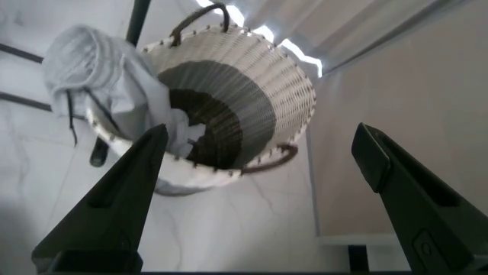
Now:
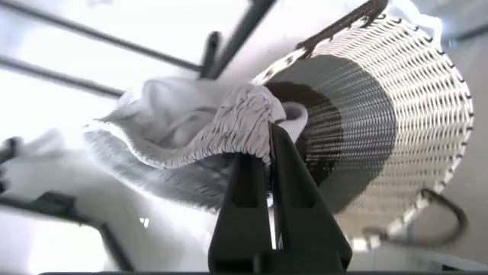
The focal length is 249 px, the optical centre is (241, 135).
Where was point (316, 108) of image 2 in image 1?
[219, 115]
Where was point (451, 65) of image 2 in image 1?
[295, 65]
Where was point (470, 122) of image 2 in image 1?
[314, 103]
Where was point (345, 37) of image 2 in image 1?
[217, 41]
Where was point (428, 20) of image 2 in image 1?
[311, 59]
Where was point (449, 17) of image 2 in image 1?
[325, 59]
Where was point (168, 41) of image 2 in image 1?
hidden
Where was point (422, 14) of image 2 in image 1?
[305, 55]
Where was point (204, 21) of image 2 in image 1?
hidden
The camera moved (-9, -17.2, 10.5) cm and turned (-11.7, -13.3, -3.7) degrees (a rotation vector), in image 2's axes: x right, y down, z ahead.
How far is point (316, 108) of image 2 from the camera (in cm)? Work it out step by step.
Match in image 1: (219, 115)
Lens distortion: small
Without the rotation = (219, 115) rotated by (11.7, 13.3, 3.7) degrees = (281, 62)
Disparity in y = 62 - 108 = -46 px
Pixels from centre = 62 - 135 = -73 px
Depth = (focal length * move down - pixels from centre * move ahead) / disparity = (249 * (-17.2) - (-73) * 10.5) / (-46) = (-4282.8 - (-766.5)) / (-46) = -3516.3 / (-46) = 76.4 cm
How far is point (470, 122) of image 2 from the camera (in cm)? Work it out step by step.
Match in image 1: (314, 103)
Lens distortion: too large to triangulate
Depth by eye ≈ 47.3 cm
